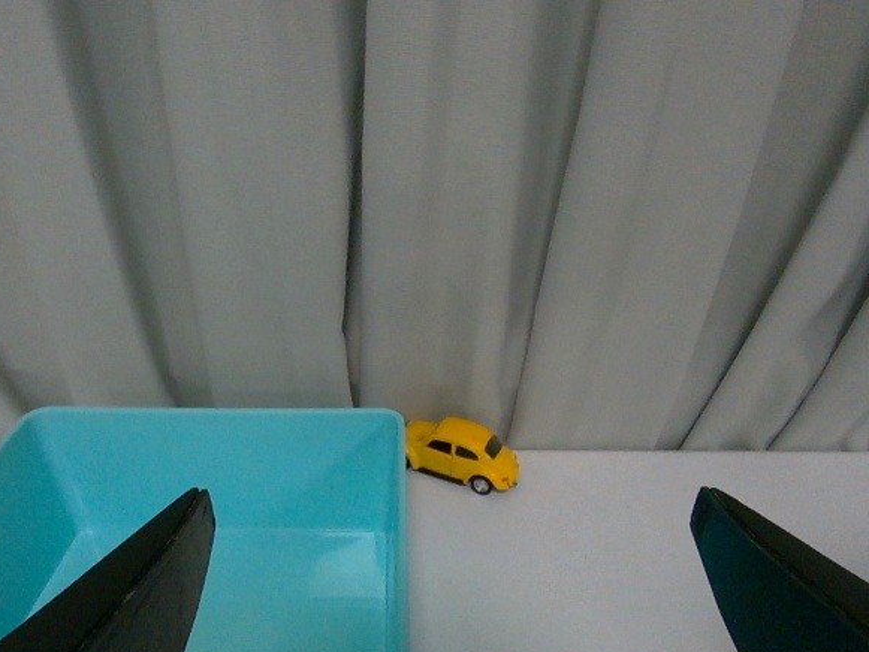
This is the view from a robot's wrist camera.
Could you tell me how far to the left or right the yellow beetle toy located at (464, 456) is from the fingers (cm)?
4.8 cm right
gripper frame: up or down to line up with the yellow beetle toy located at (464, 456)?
down
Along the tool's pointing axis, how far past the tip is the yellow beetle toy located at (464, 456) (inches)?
~11.1 in
